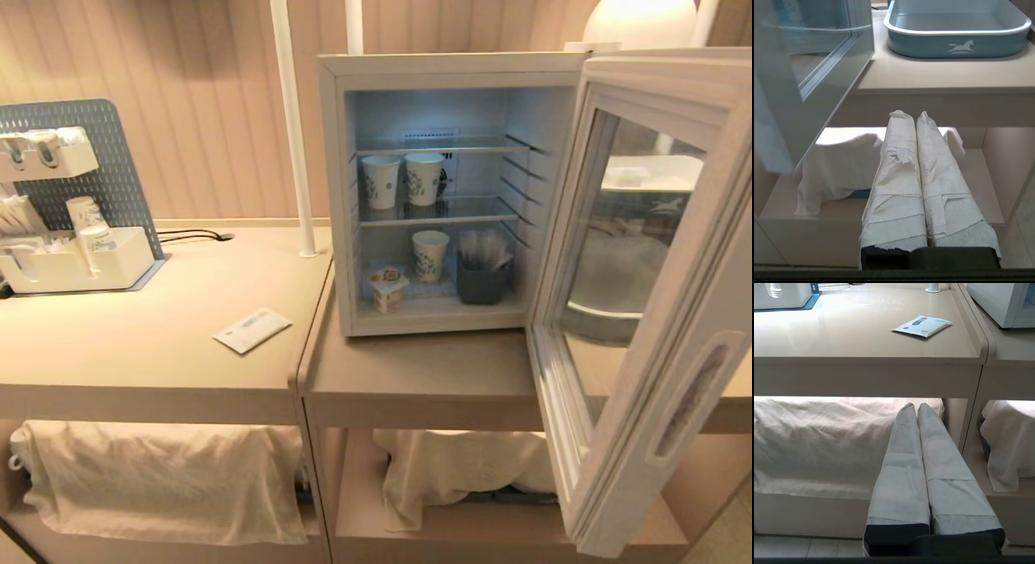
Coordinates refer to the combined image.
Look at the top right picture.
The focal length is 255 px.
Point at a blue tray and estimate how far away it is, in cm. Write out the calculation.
Pixel: (958, 37)
Endpoints: (886, 29), (1029, 29)
Size in pixels = 1029 - 886 = 143 px
True size ≈ 31.5 cm
Distance from the camera = focal length * true size / size in pixels = 255 * 31.5 / 143 = 56.2 cm
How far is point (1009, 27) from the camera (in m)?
0.666
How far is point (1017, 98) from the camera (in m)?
0.498
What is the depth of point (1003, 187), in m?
0.825
